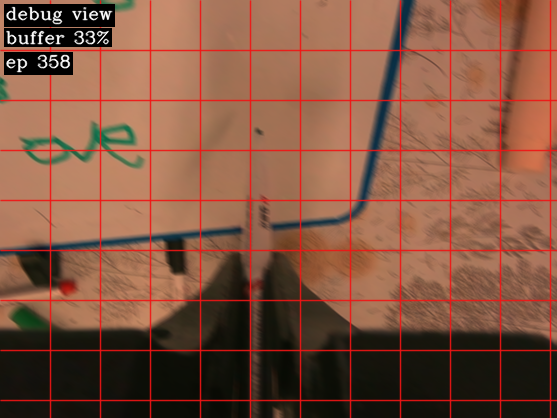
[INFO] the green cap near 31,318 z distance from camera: 27 centimeters.
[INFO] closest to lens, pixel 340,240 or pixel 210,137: Pixel 210,137.
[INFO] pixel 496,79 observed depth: 32 centimeters.
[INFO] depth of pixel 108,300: 29 centimeters.
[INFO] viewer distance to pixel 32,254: 25 centimeters.
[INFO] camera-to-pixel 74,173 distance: 22 centimeters.
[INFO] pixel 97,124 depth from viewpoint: 20 centimeters.
